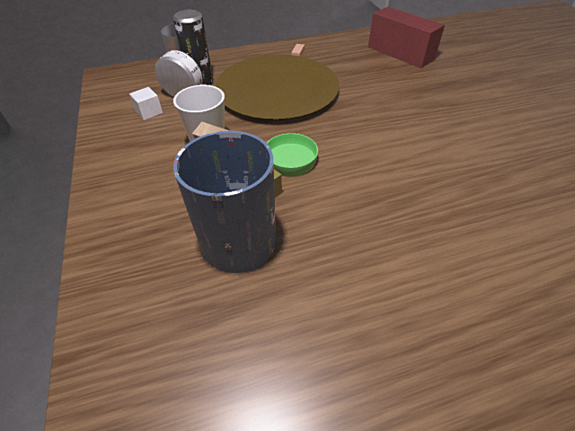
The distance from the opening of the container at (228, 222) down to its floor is 0.134 metres.
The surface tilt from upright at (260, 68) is 74 deg.
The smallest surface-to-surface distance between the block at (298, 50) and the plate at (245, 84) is 0.016 metres.
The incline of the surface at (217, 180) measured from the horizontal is 89 deg.
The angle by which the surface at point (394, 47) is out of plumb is 0 deg.
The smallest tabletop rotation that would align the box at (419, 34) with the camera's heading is 43 deg.
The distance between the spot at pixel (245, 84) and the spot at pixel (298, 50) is 0.169 metres.
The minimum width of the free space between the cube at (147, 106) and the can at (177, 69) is 0.029 metres.
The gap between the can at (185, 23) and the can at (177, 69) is 0.011 metres.
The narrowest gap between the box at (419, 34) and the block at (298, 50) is 0.151 metres.
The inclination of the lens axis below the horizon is 49 deg.
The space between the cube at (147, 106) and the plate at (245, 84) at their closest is 0.105 metres.
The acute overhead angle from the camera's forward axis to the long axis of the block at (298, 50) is 16 deg.
